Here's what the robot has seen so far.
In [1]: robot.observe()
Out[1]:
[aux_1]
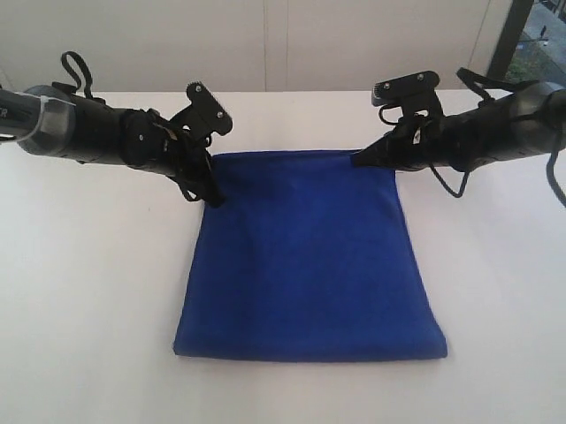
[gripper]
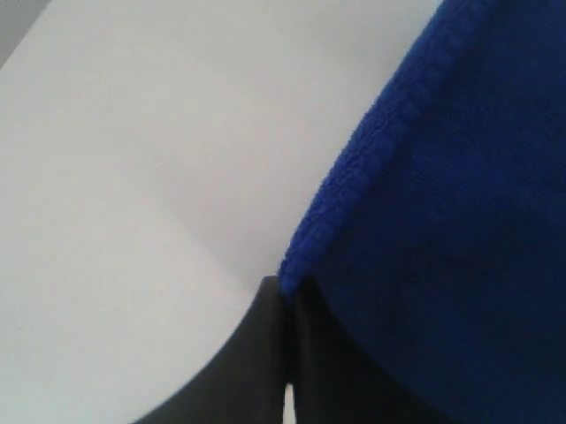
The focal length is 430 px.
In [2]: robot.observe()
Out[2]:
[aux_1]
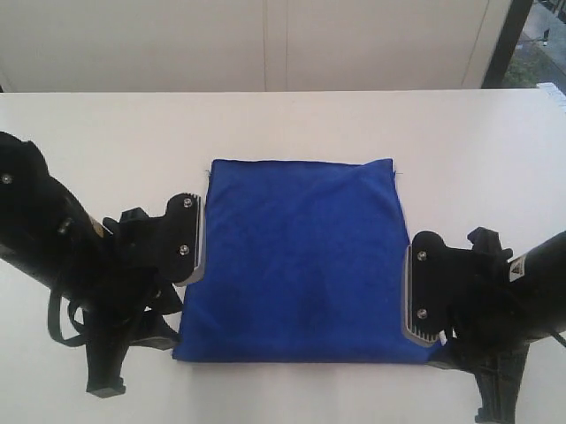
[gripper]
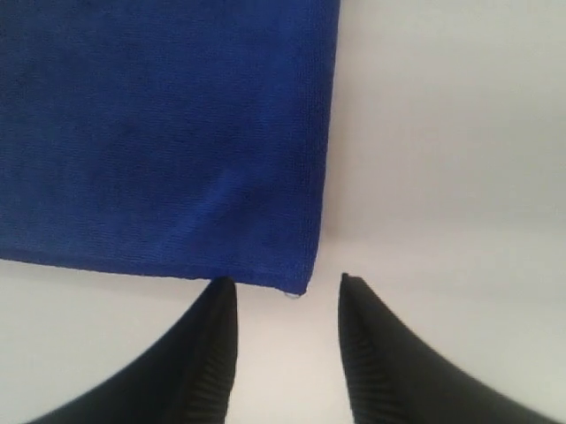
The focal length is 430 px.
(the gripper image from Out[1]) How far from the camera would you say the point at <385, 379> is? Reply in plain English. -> Estimated at 71 mm.
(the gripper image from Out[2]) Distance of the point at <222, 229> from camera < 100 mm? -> nope
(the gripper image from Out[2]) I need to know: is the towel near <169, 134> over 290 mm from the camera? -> nope
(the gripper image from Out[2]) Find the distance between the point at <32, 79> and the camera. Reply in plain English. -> I'd say 198 mm.
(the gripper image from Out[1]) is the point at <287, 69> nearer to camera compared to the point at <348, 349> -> nope
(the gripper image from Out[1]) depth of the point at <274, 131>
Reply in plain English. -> Maybe 202 mm.
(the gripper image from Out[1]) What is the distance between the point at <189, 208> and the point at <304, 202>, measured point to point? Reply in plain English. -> Best guess: 59 mm.
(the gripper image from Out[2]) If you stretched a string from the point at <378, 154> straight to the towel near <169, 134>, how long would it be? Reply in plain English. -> Approximately 92 mm.
